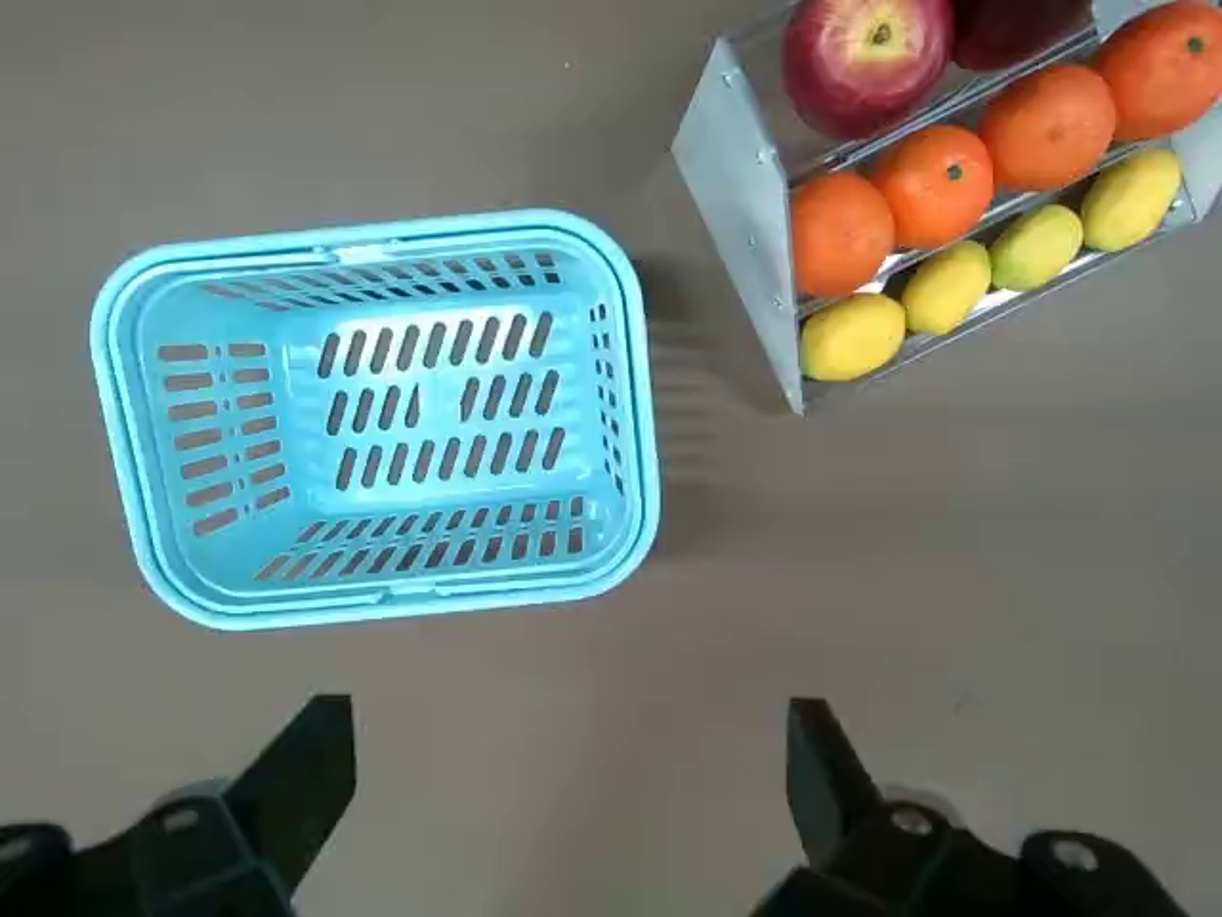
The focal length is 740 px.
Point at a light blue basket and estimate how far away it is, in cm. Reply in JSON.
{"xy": [371, 421], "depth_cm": 61.5}
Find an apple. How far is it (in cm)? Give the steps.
Location: (860, 58)
Endpoints: (783, 69), (942, 69)
Apparent span = 942 − 783 = 159 px
True span ≈ 7.3 cm
Distance from the camera = focal length × true span / apparent span = 740 × 7.3 / 159 = 34.0 cm
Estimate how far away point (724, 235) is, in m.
0.561
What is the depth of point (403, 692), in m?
0.656
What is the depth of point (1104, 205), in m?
0.547
